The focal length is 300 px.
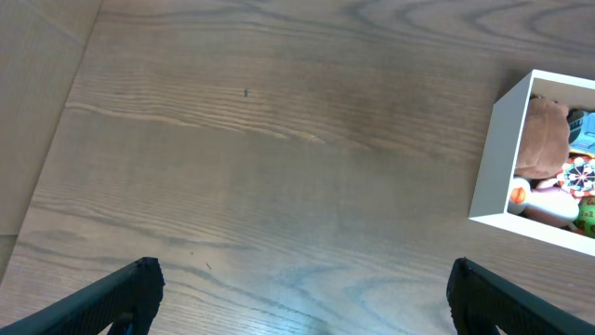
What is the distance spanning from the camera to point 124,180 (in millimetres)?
526

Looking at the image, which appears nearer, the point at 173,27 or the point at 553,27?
the point at 553,27

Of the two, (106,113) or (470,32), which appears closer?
(470,32)

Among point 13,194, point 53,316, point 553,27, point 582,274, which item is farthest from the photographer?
point 13,194

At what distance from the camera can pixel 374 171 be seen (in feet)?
1.540

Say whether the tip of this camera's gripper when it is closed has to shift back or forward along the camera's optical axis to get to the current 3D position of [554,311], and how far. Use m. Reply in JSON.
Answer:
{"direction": "back", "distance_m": 0.033}

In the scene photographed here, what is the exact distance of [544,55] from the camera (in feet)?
1.552

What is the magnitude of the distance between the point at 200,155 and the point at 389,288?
0.364 metres

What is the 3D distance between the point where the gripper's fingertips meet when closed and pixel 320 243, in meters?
0.371

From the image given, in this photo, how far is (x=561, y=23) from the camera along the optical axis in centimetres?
48.0

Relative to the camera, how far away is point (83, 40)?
0.598m

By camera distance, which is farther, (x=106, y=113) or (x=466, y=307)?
(x=106, y=113)

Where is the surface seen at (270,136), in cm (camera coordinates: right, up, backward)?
(-4.9, 5.2, -50.6)

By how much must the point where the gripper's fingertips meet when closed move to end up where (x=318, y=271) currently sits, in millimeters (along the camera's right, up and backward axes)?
(29, -120, -353)

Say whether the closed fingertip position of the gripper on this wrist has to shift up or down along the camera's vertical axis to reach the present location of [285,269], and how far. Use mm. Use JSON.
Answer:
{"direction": "down", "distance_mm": 119}

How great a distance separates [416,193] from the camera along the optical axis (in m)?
0.454

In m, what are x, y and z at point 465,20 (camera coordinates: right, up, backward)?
(0.280, 0.249, -0.504)

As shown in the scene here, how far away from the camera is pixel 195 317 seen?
45.7 cm

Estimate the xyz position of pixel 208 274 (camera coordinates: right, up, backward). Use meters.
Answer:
(-0.142, -0.166, -0.469)

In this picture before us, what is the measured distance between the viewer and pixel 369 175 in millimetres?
469

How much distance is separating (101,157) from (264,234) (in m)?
0.335

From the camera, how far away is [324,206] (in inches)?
18.43

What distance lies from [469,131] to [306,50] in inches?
11.80

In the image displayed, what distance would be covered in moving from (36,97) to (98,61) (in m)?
0.125

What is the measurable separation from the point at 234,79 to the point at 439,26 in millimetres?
364

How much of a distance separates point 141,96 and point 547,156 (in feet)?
2.106

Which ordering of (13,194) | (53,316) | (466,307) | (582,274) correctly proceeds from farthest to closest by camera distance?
(13,194), (582,274), (466,307), (53,316)
